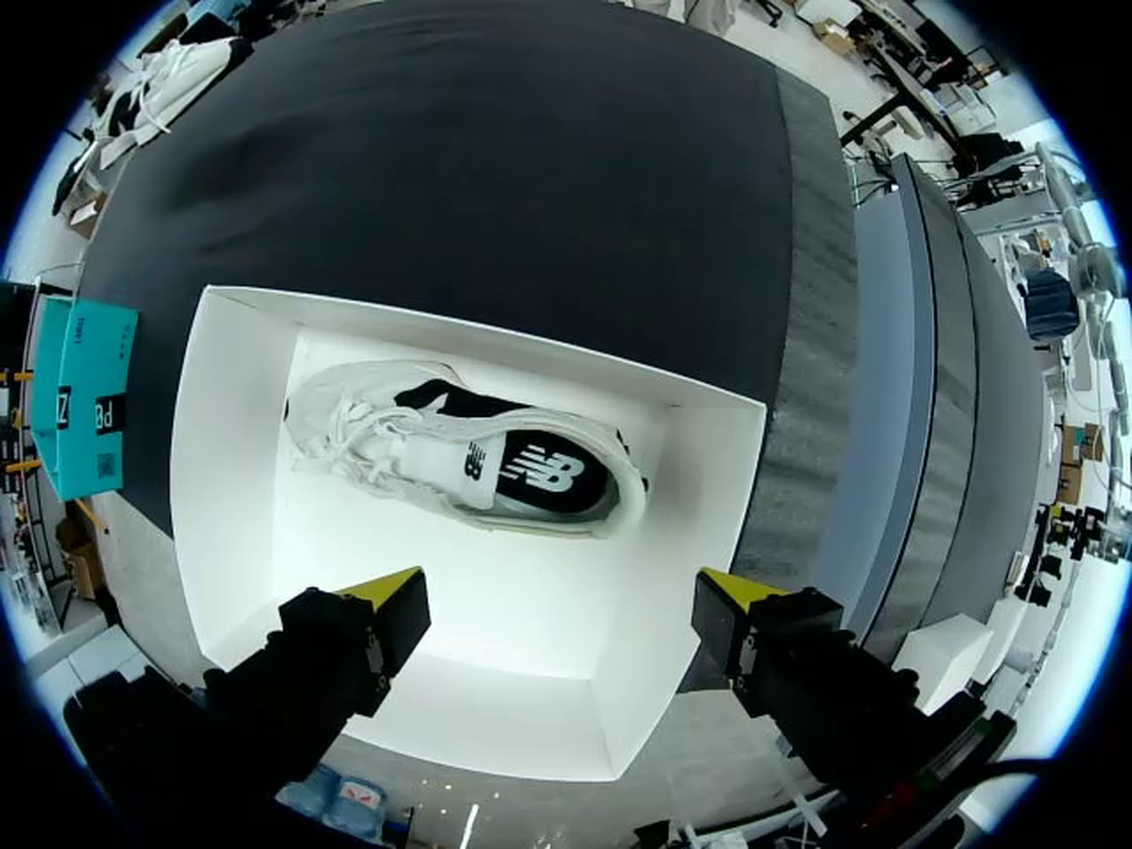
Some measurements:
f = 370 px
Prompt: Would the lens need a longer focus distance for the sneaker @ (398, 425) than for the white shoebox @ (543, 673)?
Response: no

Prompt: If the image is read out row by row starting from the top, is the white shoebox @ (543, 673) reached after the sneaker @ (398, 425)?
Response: yes

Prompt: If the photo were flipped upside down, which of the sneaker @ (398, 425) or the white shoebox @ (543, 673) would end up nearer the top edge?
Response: the white shoebox

